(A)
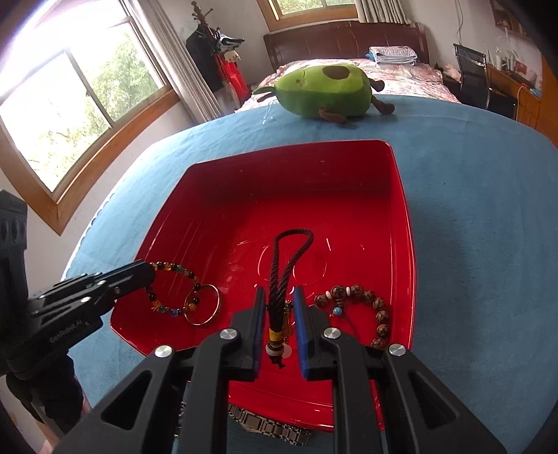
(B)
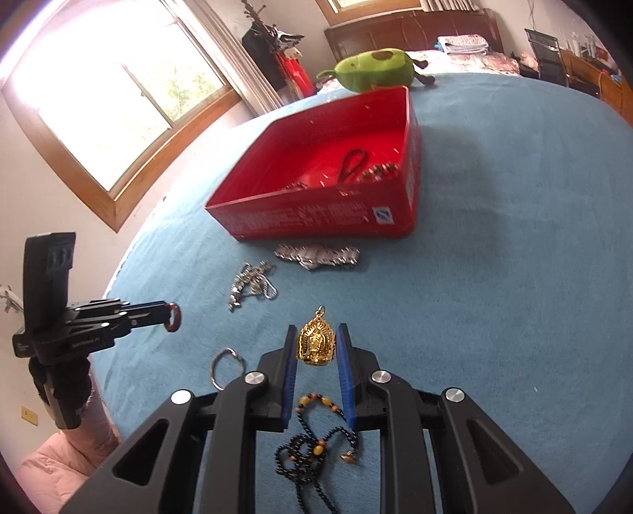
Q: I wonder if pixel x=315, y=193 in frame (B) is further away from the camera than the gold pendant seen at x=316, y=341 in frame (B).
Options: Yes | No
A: Yes
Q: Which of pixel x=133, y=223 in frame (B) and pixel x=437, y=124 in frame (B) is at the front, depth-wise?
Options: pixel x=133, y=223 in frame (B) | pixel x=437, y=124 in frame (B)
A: pixel x=437, y=124 in frame (B)
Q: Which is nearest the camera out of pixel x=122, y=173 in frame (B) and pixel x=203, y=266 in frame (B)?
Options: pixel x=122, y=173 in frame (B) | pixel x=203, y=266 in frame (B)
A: pixel x=203, y=266 in frame (B)
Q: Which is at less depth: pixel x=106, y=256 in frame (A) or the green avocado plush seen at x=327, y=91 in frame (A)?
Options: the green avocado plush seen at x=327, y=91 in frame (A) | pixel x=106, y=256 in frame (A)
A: the green avocado plush seen at x=327, y=91 in frame (A)
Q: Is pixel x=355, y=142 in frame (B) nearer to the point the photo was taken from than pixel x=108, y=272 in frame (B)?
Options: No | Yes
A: Yes
